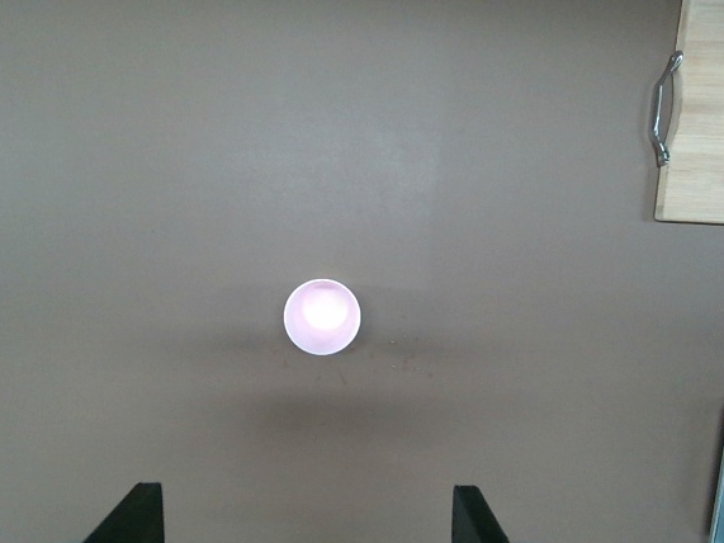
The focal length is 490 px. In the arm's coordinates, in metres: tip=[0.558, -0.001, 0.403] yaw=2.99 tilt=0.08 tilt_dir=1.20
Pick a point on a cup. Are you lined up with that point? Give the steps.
Cup: pixel (322, 316)
Going straight down, the gripper lands at: (338, 307)
Error right in the image ≈ -0.019 m
Error up in the image ≈ -0.010 m
Image right, in the arm's axes = (cos(yaw), sin(yaw)) = (cos(2.99), sin(2.99)) = (-0.989, 0.151)
Image up, in the arm's axes = (-sin(yaw), cos(yaw)) = (-0.151, -0.989)
Move = error right × image right + error up × image up = -0.019 × (-0.989, 0.151) + (-0.010) × (-0.151, -0.989) = (0.020, 0.007) m
Target = tip + move = (0.558, -0.001) + (0.020, 0.007) = (0.578, 0.006) m
Distance to move = √(0.020² + 0.007²) = 0.021 m
Lined up (within 0.02 m)? 0.021 ≥ 0.02, so no
